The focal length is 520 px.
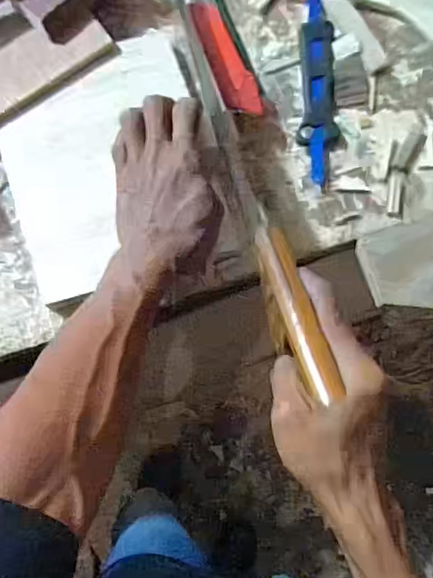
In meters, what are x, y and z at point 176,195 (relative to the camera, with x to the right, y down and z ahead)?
(-0.031, -0.069, 0.424)

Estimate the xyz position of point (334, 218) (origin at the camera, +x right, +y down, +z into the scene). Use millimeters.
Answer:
(108, -60, 494)

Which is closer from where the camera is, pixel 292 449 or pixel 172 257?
pixel 292 449

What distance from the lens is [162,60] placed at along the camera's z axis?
514 millimetres

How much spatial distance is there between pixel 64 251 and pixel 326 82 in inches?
11.23

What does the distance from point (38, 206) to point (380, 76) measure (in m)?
0.339

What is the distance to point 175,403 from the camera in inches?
48.35

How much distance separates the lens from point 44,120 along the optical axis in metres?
0.491

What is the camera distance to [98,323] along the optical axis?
0.343 meters

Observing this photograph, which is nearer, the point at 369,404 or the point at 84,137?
the point at 369,404

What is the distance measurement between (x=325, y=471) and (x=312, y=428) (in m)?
0.028

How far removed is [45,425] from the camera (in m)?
0.276

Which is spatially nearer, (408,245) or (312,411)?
(312,411)

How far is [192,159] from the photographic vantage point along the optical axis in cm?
42.8

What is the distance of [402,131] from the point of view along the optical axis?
51.6 cm

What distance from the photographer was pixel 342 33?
53.5cm

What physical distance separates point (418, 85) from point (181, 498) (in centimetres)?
100.3

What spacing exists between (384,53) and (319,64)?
6.4 cm

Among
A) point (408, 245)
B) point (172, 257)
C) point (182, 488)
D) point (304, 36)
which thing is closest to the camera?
point (172, 257)

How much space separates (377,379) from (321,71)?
331 millimetres

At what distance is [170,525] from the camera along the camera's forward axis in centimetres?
69.8

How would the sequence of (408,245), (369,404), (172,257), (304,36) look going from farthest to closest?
(304,36), (408,245), (172,257), (369,404)

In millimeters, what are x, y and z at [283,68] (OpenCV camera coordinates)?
(62, -199, 530)
